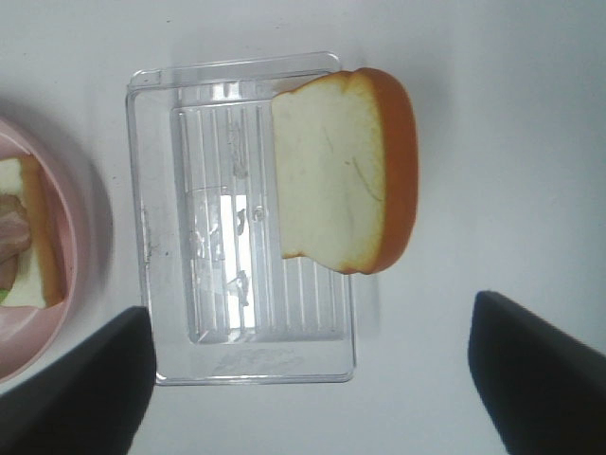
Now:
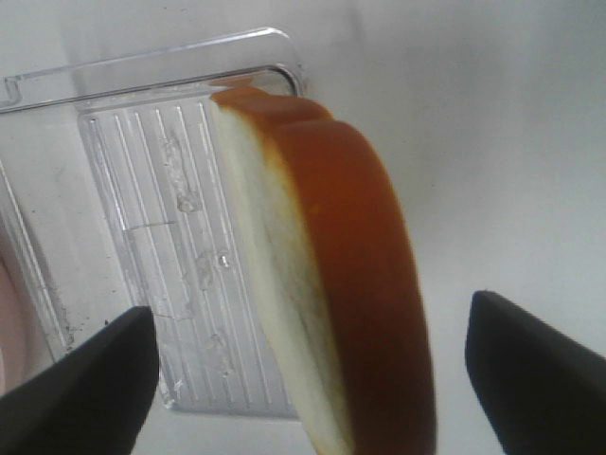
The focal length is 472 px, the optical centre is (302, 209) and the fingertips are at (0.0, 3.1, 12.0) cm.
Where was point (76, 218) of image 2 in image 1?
[150, 182]
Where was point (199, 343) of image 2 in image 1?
[226, 280]
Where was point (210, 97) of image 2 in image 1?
[272, 96]
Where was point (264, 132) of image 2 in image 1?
[348, 75]
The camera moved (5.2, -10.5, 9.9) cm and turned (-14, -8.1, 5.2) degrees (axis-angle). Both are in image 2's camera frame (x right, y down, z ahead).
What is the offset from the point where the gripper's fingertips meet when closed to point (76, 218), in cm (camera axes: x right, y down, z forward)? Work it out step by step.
Match in image 1: (150, 182)
Lens distortion: small
Corrected for the turn = (150, 182) rotated by (14, 8.1, -5.2) degrees = (209, 77)
Shift in y = 77 - 218 = -141 px
Pixels from centre = 77 - 209 = -132 px
Depth = (focal length × move down - pixels from centre × move ahead) / shift = (472 × (-10.5) - (-132) × 9.9) / (-141) = (-4956 - (-1306.8)) / (-141) = -3649.2 / (-141) = 25.9 cm
Right of the camera = (x - centre x) × depth / focal length = (76 - 302) × 25.9 / 472 = -12.4 cm
Down from the camera = (y - centre y) × depth / focal length = (218 - 209) × 25.9 / 472 = 0.5 cm
From the fingertips = (right, down, depth) - fingertips = (-12.4, 0.5, 25.9) - (0.0, 3.1, 12.0) = (-12.4, -2.6, 13.9) cm
Would the fingertips close on that exact spot? no
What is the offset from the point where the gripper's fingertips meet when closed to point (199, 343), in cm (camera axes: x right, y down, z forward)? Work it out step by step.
Match in image 1: (226, 280)
Lens distortion: small
Corrected for the turn = (226, 280) rotated by (14, 8.1, -5.2) degrees = (295, 167)
Shift in y = 167 - 343 = -176 px
Pixels from centre = 167 - 209 = -42 px
Depth = (focal length × move down - pixels from centre × move ahead) / shift = (472 × (-10.5) - (-42) × 9.9) / (-176) = (-4956 - (-415.8)) / (-176) = -4540.2 / (-176) = 25.8 cm
Right of the camera = (x - centre x) × depth / focal length = (199 - 302) × 25.8 / 472 = -5.6 cm
Down from the camera = (y - centre y) × depth / focal length = (343 - 209) × 25.8 / 472 = 7.3 cm
From the fingertips = (right, down, depth) - fingertips = (-5.6, 7.3, 25.8) - (0.0, 3.1, 12.0) = (-5.6, 4.2, 13.8) cm
Would the fingertips close on that exact spot? no
